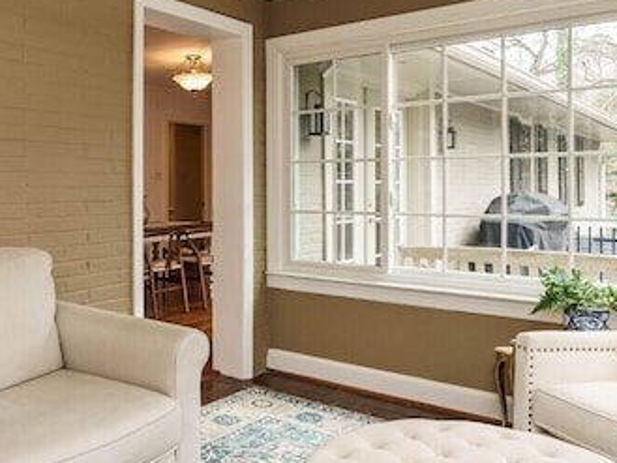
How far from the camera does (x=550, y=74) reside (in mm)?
3676

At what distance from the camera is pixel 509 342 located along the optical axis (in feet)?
12.1

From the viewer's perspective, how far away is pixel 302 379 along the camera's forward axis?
4350mm

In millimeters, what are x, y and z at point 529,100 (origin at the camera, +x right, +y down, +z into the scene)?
(1183, -725, 3734)

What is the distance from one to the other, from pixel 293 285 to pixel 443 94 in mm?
1544

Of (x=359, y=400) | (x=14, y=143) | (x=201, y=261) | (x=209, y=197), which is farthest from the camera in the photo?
(x=209, y=197)

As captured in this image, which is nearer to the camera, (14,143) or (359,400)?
(14,143)

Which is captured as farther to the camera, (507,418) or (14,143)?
(507,418)

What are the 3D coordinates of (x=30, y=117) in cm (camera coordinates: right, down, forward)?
(-130, -54, 285)

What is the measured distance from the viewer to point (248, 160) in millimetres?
4240

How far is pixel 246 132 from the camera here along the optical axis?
4220 mm

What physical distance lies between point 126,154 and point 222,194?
102 centimetres

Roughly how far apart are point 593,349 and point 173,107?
7405mm

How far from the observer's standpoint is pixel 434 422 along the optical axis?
7.51ft

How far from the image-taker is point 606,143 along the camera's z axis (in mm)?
3559

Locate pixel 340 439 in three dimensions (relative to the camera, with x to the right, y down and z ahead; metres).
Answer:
(0.09, 0.65, 2.09)

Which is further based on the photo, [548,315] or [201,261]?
[201,261]

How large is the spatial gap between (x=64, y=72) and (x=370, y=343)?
2421 millimetres

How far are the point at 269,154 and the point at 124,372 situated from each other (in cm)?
234

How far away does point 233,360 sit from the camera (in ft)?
14.2

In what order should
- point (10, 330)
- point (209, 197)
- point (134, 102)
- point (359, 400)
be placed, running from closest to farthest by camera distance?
point (10, 330), point (134, 102), point (359, 400), point (209, 197)

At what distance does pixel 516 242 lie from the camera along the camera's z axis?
151 inches

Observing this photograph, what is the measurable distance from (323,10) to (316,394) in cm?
244
